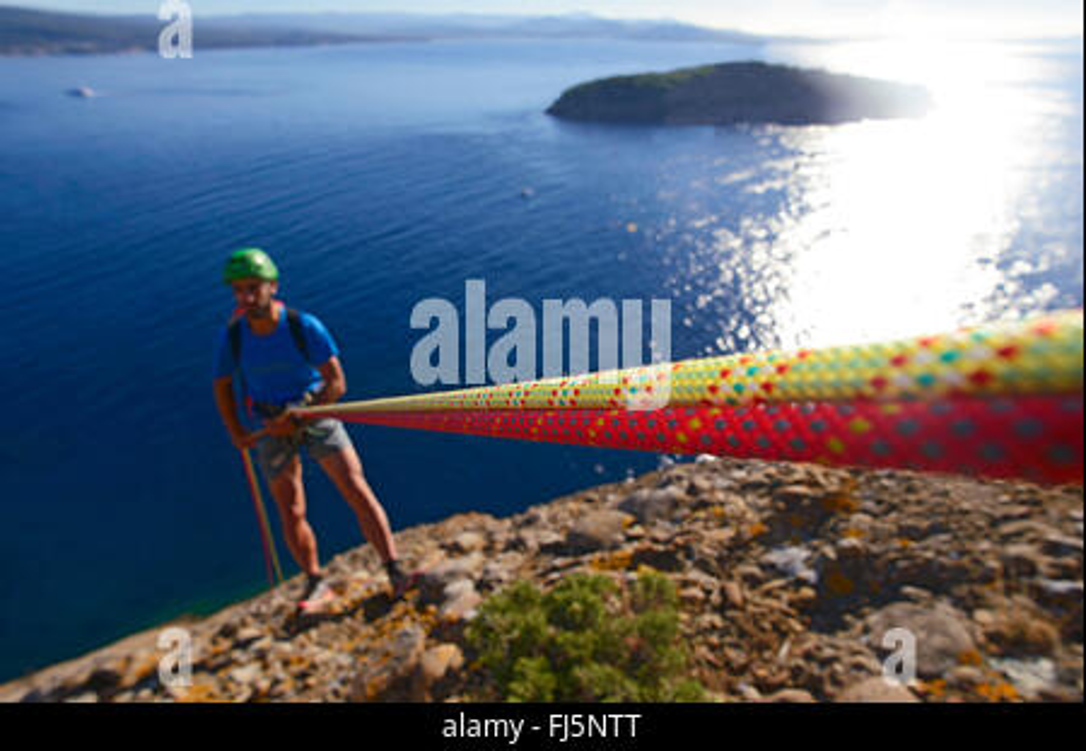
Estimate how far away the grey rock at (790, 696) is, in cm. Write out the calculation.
Opposite edges: (764, 698), (815, 699)
Physical size ≈ 34.8 cm
Size in the image = √((815 - 764)² + (699 - 698)²) = 51 px
Focal length ≈ 530 px
Depth = focal length · physical size / size in the image = 530 · 34.8 / 51 = 361.6 cm
